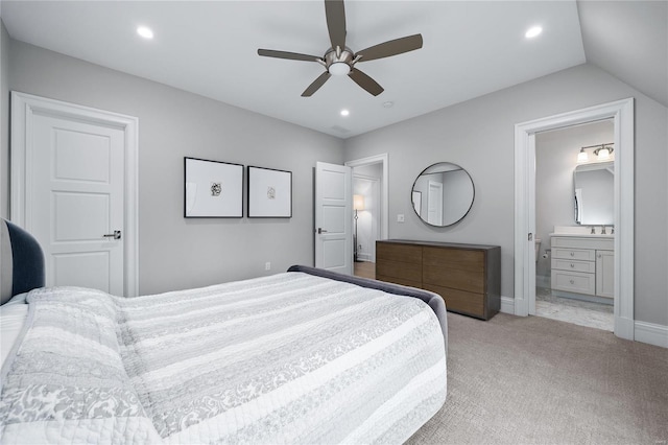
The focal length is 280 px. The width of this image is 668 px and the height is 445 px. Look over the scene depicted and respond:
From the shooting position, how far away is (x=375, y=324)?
1302 millimetres

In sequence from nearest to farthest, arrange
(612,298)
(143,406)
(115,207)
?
(143,406) < (115,207) < (612,298)

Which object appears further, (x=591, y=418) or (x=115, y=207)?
(x=115, y=207)

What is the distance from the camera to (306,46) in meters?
2.52

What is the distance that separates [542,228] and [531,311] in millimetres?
2081

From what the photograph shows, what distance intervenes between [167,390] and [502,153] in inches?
150

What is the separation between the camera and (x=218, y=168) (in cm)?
362

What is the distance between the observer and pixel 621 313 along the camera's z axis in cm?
261

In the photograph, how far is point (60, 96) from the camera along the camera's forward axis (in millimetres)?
2617

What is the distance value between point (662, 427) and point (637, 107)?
8.43 feet

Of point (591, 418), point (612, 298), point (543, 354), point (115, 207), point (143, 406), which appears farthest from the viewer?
point (612, 298)

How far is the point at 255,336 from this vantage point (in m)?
1.20

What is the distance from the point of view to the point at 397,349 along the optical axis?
1.26 m

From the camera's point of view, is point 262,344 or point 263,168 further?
point 263,168

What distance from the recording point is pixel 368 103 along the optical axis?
3.69 meters

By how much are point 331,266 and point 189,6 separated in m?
3.74

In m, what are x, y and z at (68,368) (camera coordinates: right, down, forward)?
(-0.67, 0.36, 0.70)

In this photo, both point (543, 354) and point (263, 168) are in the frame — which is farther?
point (263, 168)

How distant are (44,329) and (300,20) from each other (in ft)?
7.92

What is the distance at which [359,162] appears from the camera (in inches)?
195

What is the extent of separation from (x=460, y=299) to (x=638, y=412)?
163 cm

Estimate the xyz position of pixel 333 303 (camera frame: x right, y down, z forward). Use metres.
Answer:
(0.00, 0.48, 1.65)

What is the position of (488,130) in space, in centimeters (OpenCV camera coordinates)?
(192, -114, 344)
